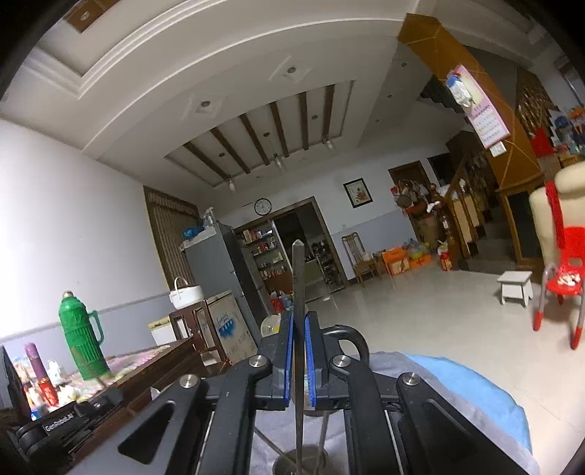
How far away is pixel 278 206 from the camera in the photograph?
4.614 m

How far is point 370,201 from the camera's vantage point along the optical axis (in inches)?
176.38

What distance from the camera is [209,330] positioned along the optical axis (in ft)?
5.098

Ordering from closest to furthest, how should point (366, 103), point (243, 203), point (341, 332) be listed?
point (341, 332)
point (366, 103)
point (243, 203)

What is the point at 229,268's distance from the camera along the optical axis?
284.9 cm

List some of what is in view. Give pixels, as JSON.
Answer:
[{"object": "flat metal utensil", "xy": [298, 274]}, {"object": "cup", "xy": [304, 460]}]

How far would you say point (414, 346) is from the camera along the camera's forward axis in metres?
1.449

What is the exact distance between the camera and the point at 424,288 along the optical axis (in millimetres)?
2501

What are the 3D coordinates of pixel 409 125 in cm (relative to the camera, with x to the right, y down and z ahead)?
(271.7, -315.3, 419.6)

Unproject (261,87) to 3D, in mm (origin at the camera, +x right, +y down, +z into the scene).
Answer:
(-358, -1760, 1810)

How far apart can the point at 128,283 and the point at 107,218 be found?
68.9 cm

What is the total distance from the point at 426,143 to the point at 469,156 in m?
2.351

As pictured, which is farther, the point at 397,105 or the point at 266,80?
the point at 397,105

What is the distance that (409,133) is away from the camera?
4318mm

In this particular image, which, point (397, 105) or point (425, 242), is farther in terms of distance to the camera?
point (425, 242)

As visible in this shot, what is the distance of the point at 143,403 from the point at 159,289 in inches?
76.40

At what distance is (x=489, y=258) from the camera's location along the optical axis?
6.221 ft

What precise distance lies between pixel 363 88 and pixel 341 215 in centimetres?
262.3
